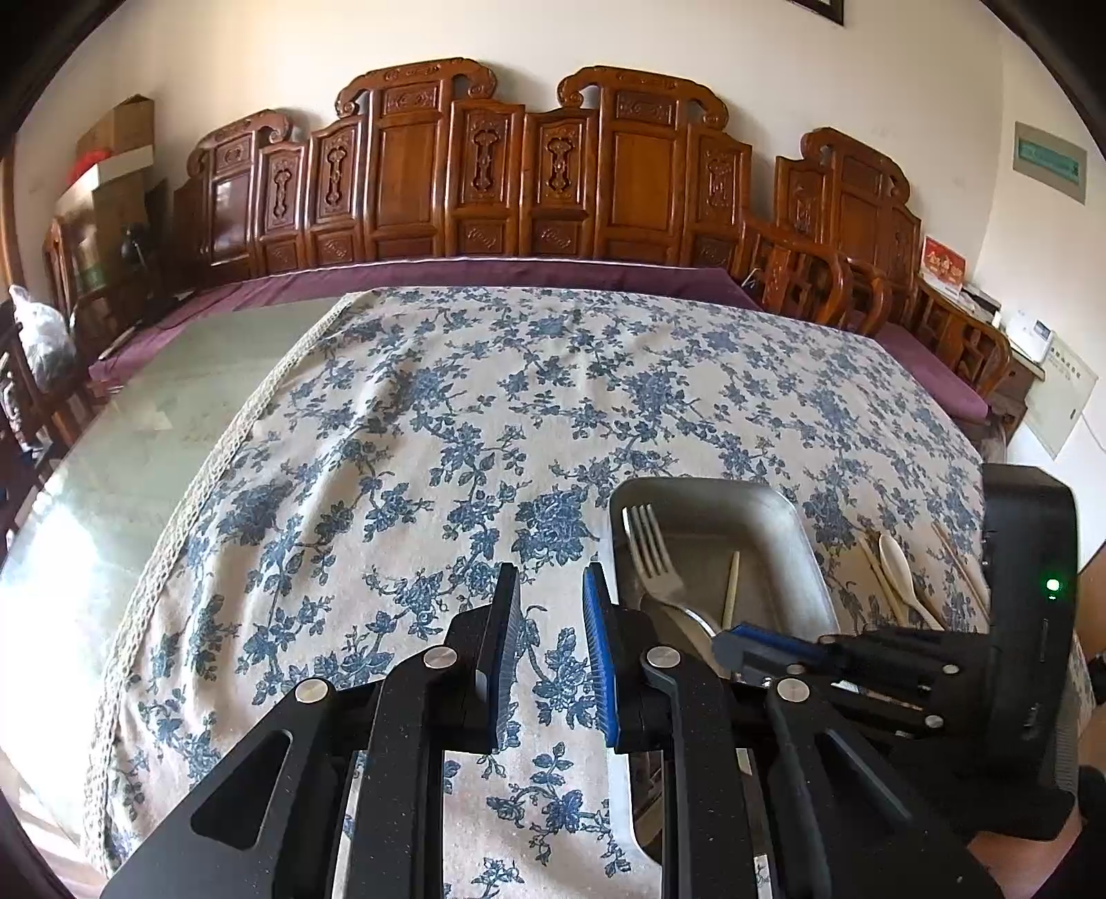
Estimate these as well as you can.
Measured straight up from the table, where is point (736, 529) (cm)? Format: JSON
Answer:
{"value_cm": 1.5}
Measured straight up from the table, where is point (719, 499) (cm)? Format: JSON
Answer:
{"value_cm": 4.1}
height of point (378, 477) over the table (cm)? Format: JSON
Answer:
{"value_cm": 0.0}
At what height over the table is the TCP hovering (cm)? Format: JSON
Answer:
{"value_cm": 11.1}
